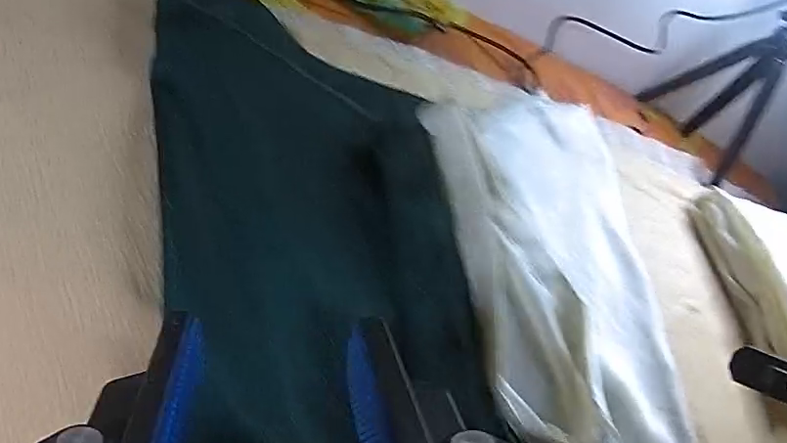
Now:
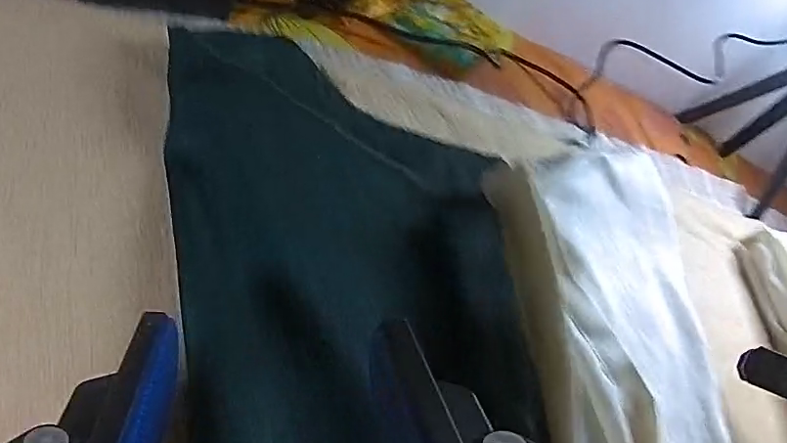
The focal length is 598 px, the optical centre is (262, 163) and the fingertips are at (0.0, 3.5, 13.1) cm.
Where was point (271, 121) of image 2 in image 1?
[238, 59]
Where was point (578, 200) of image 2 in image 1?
[513, 139]
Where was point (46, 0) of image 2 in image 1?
out of view
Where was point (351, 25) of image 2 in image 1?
out of view
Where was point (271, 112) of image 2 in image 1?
[238, 52]
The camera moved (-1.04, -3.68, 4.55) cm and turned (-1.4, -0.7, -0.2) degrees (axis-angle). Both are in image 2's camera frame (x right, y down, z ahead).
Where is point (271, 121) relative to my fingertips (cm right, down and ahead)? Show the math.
Match in image 1: (238, 59)
Lens distortion: small
With the camera's turn undone = (238, 59) rotated by (1.4, 0.7, 0.2) degrees = (246, 44)
Parallax in y = 44 - 121 = -77 px
Pixels from centre = 44 - 163 = -119 px
Depth = (focal length * move down - pixels from centre * move ahead) / parallax = (598 * (-3.68) - (-119) * 4.55) / (-77) = (-2200.64 - (-541.45)) / (-77) = -1659.19 / (-77) = 21.5 cm
Right of the camera = (x - centre x) * depth / focal length = (271 - 262) * 21.5 / 598 = 0.3 cm
Down from the camera = (y - centre y) * depth / focal length = (121 - 163) * 21.5 / 598 = -1.5 cm
From the fingertips = (right, down, depth) - fingertips = (0.3, -1.5, 21.5) - (0.0, 3.5, 13.1) = (0.3, -5.0, 8.4) cm
Between the fingers? no
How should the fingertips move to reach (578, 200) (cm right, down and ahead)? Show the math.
Match in image 1: (513, 139)
Lens distortion: too large to triangulate
Estimated depth ~ 25.6 cm
Right of the camera ~ 15.1 cm
Down from the camera ~ 1.8 cm
From the fingertips = (right, down, depth) - fingertips = (15.1, 1.8, 25.6) - (0.0, 3.5, 13.1) = (15.1, -1.7, 12.5) cm
Between the fingers? no
